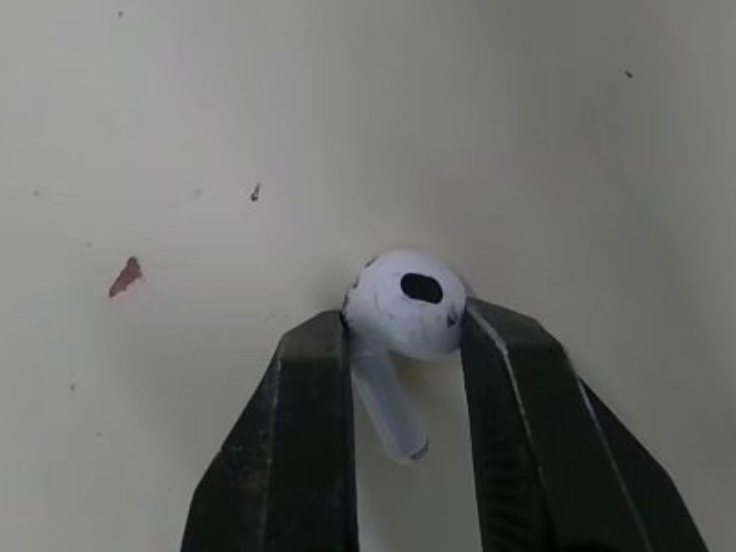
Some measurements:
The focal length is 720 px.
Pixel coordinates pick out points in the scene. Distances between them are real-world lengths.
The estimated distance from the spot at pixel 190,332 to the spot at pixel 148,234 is 0.6 inches.
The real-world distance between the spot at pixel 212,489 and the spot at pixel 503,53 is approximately 2.5 inches.
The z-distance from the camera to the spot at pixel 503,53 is 3.7 inches.
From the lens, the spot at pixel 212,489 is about 2.7 inches away.
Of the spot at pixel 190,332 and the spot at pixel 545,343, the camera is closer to the spot at pixel 545,343.
